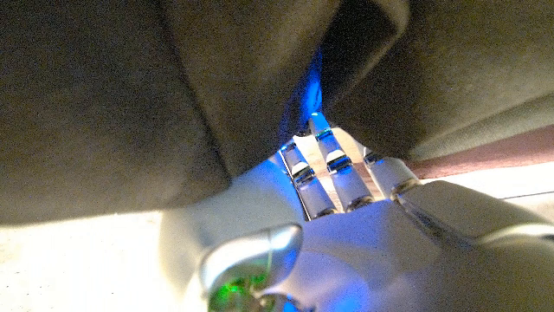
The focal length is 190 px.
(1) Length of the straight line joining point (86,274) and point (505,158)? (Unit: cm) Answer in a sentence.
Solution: The distance is about 96.6 centimetres.
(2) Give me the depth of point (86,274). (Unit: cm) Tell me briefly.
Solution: Depth: 59.4 centimetres.
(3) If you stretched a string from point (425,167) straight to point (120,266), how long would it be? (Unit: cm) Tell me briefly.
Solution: About 79.8 centimetres.
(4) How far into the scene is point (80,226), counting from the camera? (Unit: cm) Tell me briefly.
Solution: Somewhere near 59.6 centimetres.
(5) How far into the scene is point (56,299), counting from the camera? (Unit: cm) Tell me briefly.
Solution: Approximately 53.5 centimetres.
